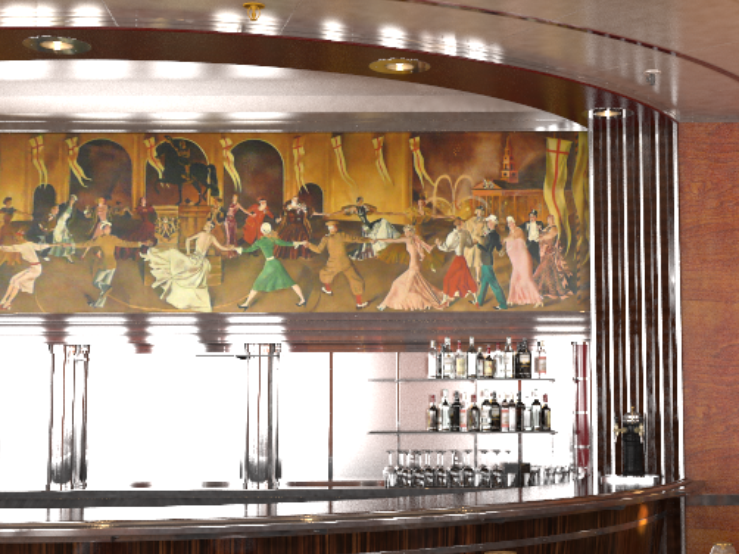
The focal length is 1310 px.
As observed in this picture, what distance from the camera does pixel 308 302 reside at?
9.57 m

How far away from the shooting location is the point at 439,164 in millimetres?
9575

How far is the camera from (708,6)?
6.53 m

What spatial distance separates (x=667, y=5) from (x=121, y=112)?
15.2ft

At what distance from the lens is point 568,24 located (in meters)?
6.89

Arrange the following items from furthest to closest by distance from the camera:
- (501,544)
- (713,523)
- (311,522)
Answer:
(713,523) > (501,544) > (311,522)

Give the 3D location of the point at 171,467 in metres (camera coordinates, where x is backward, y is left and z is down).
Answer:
(-9.74, 1.44, 1.39)

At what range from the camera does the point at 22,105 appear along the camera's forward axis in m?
9.77

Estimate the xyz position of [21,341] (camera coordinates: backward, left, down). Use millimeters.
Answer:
(-9672, 2497, 460)

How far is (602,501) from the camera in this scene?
7439 mm

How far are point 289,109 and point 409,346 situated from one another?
76.9 inches

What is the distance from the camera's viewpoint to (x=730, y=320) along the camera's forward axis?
903 centimetres

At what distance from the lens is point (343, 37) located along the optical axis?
7.13 m

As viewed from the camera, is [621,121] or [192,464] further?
[192,464]

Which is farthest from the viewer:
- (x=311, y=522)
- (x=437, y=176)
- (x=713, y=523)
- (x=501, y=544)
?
(x=437, y=176)

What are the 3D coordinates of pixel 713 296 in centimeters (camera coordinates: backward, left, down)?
(-906, -243, 14)

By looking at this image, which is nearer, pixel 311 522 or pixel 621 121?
pixel 311 522

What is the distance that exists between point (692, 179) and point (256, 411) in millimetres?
3545

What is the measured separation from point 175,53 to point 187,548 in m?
2.72

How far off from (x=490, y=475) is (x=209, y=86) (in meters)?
3.40

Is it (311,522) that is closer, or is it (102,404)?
(311,522)

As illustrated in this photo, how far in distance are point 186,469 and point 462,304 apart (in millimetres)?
2364

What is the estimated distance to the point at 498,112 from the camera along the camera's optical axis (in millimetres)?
9503
